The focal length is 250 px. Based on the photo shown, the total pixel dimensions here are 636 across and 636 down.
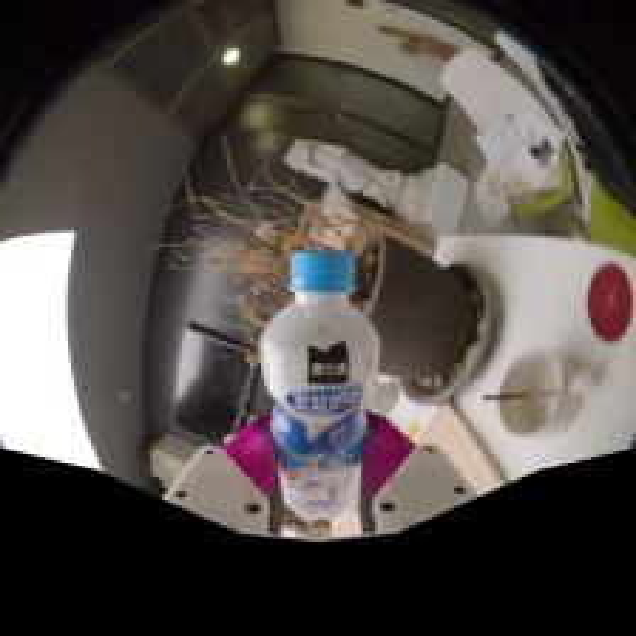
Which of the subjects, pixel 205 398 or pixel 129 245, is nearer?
pixel 129 245

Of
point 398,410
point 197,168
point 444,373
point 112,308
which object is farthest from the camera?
point 197,168

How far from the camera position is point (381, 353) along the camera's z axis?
0.34 m

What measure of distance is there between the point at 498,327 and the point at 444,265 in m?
0.26

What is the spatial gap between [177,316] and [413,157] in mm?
3362

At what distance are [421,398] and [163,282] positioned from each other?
2.88 metres

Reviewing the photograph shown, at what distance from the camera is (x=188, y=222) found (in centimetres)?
229.2

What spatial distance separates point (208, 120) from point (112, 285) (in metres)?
2.15

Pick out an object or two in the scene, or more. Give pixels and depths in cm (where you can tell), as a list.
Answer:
- red knob [600,305]
- ceiling lamp [234,55]
- water bottle [322,384]
- pale bench [467,450]: 27.1 cm

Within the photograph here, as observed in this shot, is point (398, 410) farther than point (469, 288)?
Yes

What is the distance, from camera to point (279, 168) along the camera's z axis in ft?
7.33

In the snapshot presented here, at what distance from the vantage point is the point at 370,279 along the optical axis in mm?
365

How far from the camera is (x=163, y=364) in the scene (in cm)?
261.8

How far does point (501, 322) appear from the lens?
30.3cm

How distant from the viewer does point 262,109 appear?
2.18 m

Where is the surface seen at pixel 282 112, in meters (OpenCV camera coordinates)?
(-0.452, -2.493, 2.207)

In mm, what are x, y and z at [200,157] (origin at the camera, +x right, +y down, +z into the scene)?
(-1355, -1806, 2129)

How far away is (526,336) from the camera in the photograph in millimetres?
242
